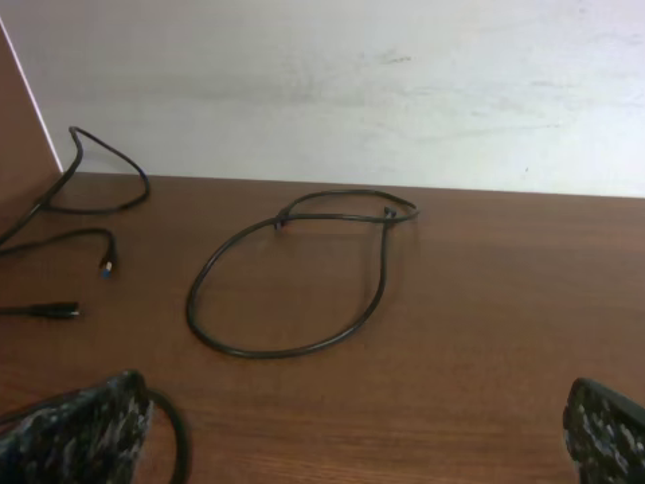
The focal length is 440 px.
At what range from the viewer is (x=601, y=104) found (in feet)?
1.67

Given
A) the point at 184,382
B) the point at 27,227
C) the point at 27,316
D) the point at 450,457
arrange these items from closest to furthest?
the point at 450,457 < the point at 184,382 < the point at 27,316 < the point at 27,227

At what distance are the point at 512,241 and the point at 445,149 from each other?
17.0cm

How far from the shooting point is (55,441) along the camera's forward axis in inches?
2.76

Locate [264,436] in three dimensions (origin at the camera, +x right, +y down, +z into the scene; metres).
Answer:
(-0.037, 0.124, 0.283)

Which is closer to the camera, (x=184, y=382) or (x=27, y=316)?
(x=184, y=382)

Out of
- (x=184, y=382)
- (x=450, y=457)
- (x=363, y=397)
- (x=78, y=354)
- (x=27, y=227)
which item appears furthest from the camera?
(x=27, y=227)

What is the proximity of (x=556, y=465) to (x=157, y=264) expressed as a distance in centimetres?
39.8

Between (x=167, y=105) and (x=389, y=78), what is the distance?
31.1 centimetres

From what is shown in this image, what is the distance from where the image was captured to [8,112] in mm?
633

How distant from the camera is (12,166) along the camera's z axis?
64.1 centimetres

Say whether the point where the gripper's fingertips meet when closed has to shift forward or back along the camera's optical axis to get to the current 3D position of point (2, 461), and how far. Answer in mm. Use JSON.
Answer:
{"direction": "back", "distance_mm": 32}

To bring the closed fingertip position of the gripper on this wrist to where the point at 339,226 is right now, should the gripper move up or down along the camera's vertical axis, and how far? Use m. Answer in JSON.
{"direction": "up", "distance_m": 0.052}

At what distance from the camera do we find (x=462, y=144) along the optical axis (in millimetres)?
572

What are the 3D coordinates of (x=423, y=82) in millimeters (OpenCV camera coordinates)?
(129, -202, 544)

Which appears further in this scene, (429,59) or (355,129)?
(355,129)

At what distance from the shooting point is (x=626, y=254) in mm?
438

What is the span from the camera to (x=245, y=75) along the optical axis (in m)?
0.59

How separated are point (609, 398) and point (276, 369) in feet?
0.91

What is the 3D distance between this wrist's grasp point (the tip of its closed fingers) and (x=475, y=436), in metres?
0.22

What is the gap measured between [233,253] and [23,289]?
19.6cm

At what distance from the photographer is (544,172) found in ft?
1.86

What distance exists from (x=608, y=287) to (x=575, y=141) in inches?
9.24

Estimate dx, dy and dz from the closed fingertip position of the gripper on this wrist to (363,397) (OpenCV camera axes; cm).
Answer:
(2.1, 7.4, 20.8)

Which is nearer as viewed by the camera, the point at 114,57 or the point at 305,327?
the point at 305,327

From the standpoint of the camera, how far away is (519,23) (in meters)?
0.49

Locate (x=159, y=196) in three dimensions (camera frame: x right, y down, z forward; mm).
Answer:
(-221, -62, 621)
